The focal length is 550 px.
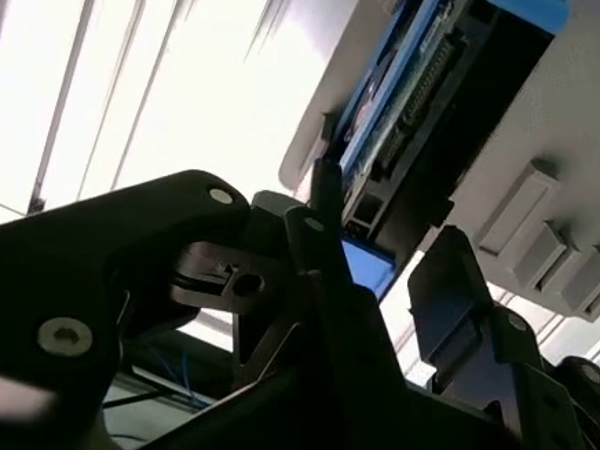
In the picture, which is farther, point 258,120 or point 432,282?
point 258,120

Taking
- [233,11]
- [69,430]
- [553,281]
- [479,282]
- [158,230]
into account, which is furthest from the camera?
[553,281]

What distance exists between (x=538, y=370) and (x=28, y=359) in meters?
0.090

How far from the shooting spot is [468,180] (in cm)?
29.0

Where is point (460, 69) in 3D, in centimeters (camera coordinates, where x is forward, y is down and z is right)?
(12.7, -3.6, 3.7)

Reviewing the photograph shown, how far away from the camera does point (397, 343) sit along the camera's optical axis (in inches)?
14.01

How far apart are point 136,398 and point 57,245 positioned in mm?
1252

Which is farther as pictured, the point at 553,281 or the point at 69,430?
the point at 553,281

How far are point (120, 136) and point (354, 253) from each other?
203mm

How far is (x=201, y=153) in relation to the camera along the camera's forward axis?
307 millimetres

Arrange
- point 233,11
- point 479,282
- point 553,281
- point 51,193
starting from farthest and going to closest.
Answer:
1. point 51,193
2. point 553,281
3. point 233,11
4. point 479,282

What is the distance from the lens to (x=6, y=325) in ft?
0.221

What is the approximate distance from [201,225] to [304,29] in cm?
19.7

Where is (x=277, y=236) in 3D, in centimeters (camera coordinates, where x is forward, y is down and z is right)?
(11.4, 0.2, -0.5)

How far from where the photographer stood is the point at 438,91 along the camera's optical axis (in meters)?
0.130

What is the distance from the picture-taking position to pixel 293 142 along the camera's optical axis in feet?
0.959

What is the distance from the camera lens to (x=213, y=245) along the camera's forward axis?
0.102m

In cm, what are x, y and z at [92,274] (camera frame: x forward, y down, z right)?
(7.9, 0.7, -2.9)

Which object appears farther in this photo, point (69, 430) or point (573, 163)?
point (573, 163)

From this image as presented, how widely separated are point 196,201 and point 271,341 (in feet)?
0.098

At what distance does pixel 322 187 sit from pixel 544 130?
0.186 meters

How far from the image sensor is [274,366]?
97 millimetres

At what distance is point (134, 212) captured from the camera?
0.095 m
